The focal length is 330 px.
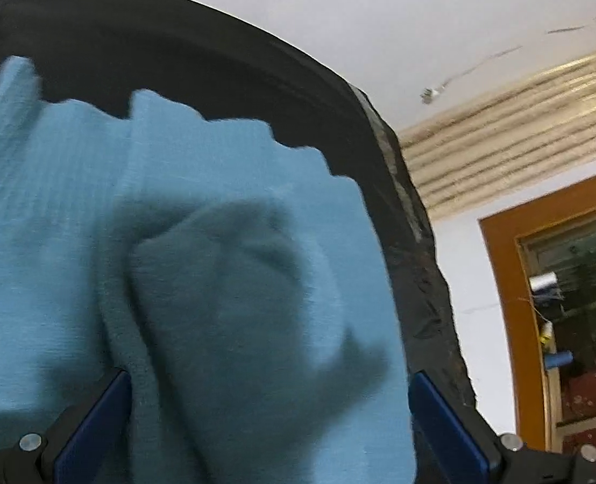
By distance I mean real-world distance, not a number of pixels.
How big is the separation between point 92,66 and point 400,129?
123.2 cm

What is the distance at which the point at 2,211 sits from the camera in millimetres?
77

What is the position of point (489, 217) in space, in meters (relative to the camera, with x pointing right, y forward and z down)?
(0.663, 1.003, -0.098)

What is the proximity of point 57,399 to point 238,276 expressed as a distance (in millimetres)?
79

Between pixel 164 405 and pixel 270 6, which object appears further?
pixel 270 6

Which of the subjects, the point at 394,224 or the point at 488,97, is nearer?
the point at 394,224

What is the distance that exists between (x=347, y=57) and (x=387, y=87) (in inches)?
8.18

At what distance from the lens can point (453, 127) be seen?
40.67 inches

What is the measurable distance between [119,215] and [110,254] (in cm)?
1.6

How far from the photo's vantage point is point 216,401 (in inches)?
3.76

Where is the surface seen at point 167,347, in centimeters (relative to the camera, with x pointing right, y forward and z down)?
(-4.2, 9.6, 3.3)

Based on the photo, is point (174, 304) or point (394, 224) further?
point (394, 224)

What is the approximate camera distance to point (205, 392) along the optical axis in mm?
95

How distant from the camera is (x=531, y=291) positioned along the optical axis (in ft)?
2.831

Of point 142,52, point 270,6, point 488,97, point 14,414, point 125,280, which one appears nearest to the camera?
point 14,414

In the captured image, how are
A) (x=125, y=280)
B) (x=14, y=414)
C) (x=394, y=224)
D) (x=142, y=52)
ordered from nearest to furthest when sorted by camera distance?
1. (x=14, y=414)
2. (x=125, y=280)
3. (x=142, y=52)
4. (x=394, y=224)

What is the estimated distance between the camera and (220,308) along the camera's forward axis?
109 mm

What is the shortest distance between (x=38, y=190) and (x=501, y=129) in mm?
1188

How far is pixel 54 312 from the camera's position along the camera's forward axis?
0.082 meters

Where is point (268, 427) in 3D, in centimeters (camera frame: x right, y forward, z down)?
(-0.9, 9.9, 6.3)

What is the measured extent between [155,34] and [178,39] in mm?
22

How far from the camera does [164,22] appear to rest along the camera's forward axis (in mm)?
207

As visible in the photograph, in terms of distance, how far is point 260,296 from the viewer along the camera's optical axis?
0.123m
